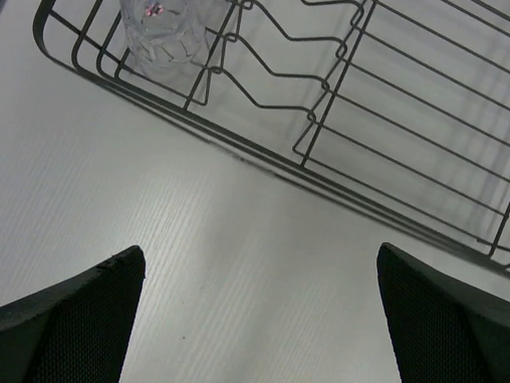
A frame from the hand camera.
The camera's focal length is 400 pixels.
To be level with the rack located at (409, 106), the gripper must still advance 9 inches.
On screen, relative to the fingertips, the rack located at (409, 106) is higher.
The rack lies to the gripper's right.
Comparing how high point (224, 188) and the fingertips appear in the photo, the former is higher.
